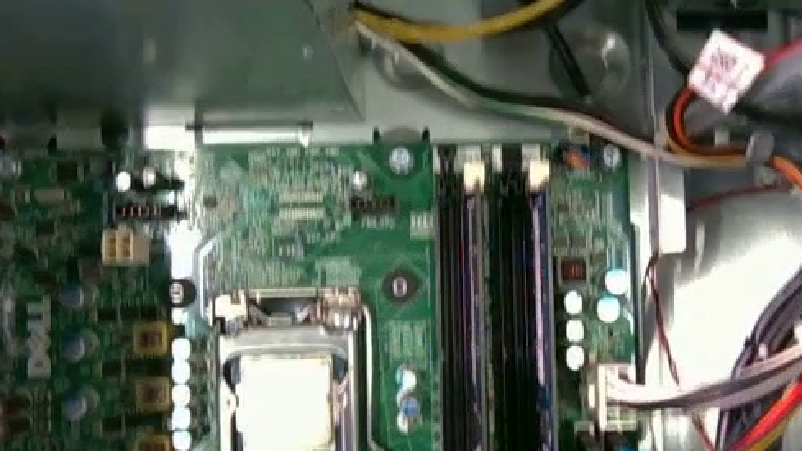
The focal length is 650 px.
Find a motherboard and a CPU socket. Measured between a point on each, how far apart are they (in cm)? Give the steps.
Motherboard: at (225, 364), depth ≈ 21.3 cm
CPU socket: at (287, 340), depth ≈ 21.5 cm
Offset across the image ≈ 2.2 cm
Depth offset = 21.5 − 21.3 = 0.2 cm
Total distance = √(offset across the image² + depth offset²) = √(2.2² + 0.2²) = 2.2 cm
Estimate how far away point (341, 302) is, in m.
0.220
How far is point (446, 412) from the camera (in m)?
0.218
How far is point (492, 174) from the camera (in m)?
0.220
